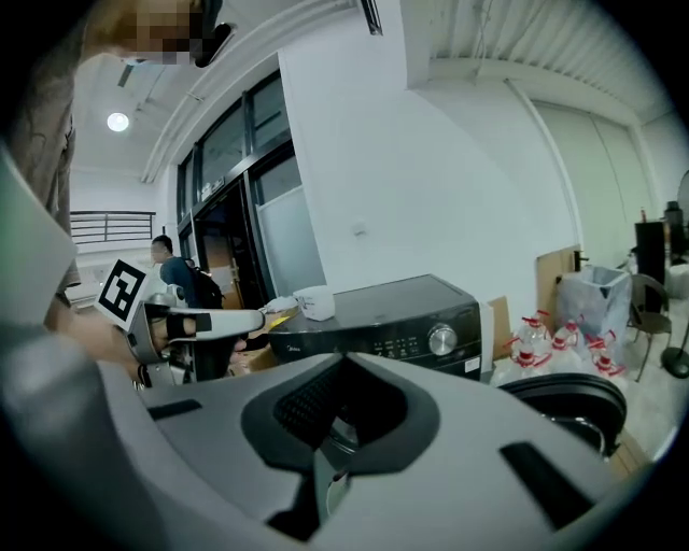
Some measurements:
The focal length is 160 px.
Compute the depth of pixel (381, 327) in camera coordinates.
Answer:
34 centimeters
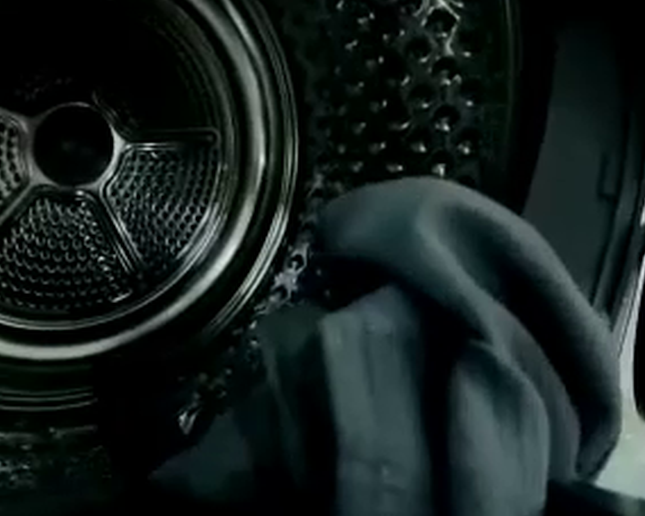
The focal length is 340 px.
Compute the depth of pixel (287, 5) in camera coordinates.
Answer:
42 centimeters
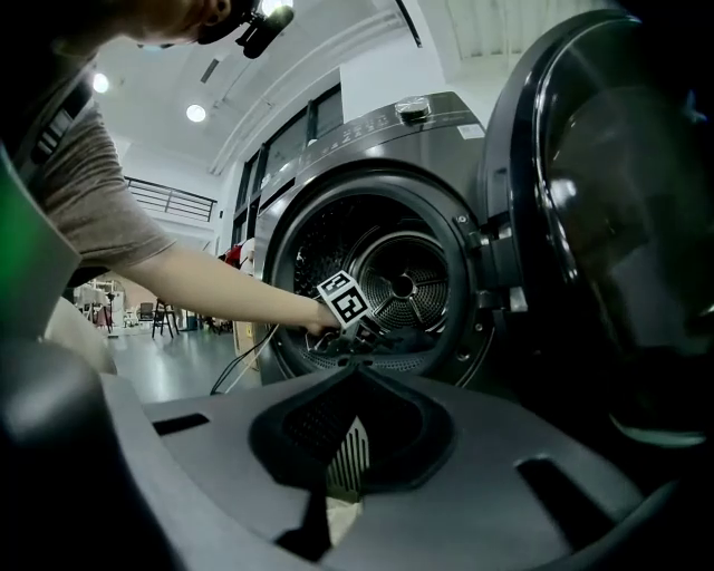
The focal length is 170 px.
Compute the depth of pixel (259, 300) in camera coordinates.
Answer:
26 centimeters
